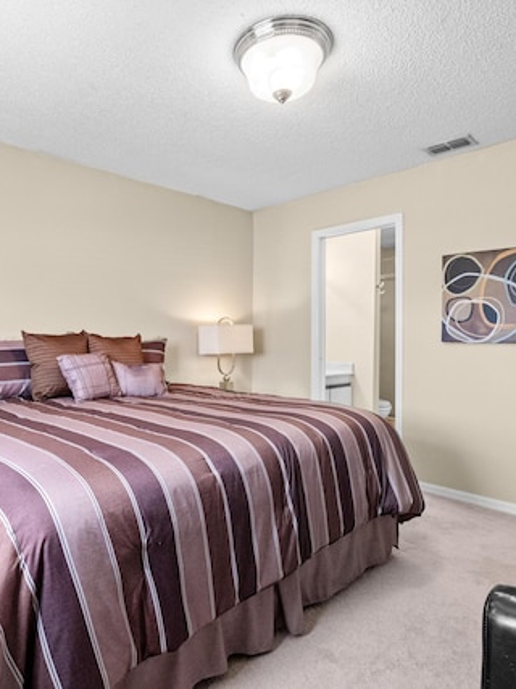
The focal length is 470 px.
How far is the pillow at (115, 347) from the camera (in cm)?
317.4
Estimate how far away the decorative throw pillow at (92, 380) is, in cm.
280.7
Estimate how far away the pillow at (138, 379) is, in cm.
292.8
